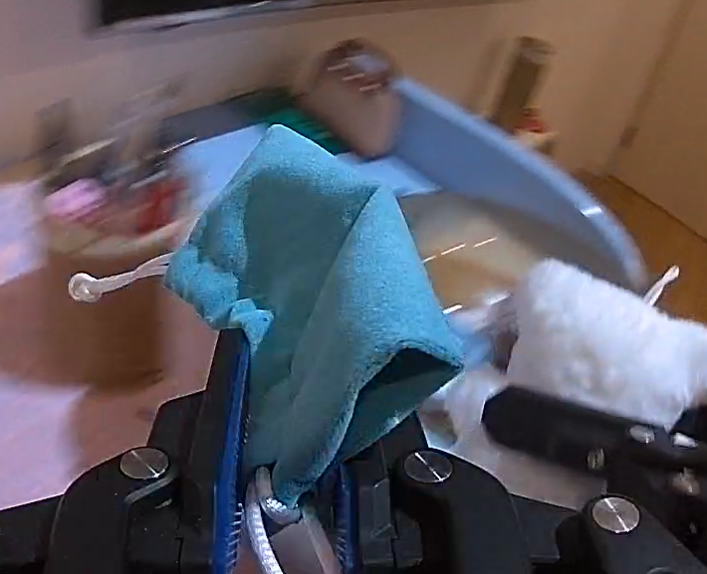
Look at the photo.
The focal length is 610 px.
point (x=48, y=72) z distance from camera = 17.7 in
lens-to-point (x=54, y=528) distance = 2.6 in
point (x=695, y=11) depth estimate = 77.4 in
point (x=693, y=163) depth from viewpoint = 90.4 in
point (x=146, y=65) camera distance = 20.8 in
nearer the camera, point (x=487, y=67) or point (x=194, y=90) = point (x=194, y=90)
